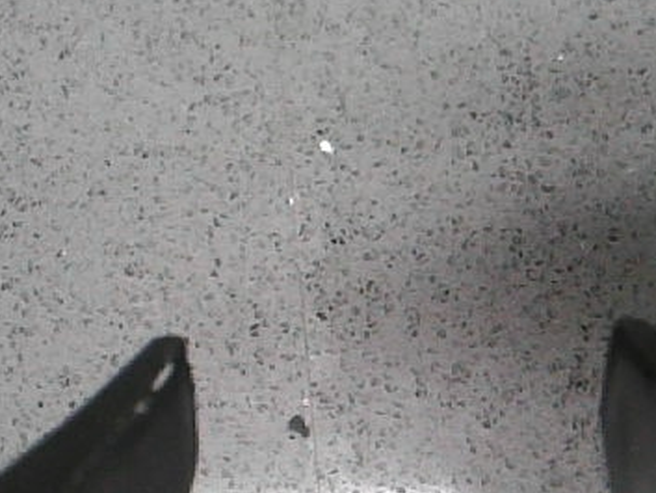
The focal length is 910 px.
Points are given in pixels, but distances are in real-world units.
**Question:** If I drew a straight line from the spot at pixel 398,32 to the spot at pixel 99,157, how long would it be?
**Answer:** Approx. 11 cm

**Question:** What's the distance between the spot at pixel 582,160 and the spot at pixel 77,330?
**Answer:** Approx. 17 cm

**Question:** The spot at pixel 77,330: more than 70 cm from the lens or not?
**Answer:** Nope

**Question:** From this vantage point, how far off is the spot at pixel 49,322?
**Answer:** Approx. 31 cm

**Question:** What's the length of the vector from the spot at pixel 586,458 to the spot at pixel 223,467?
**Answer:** Approx. 11 cm

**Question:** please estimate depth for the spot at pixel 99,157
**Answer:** Approx. 32 cm

